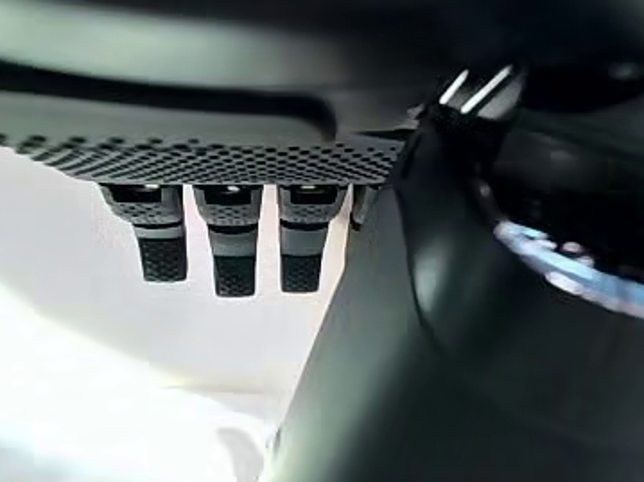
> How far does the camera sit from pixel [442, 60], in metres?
The depth is 0.063 m.
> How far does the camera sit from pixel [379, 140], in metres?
The depth is 0.079 m.
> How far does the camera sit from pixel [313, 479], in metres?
The depth is 0.085 m.
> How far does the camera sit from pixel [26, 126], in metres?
The depth is 0.069 m.
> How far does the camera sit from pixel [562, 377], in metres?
The depth is 0.066 m.
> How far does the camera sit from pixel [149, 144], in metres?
The depth is 0.076 m.
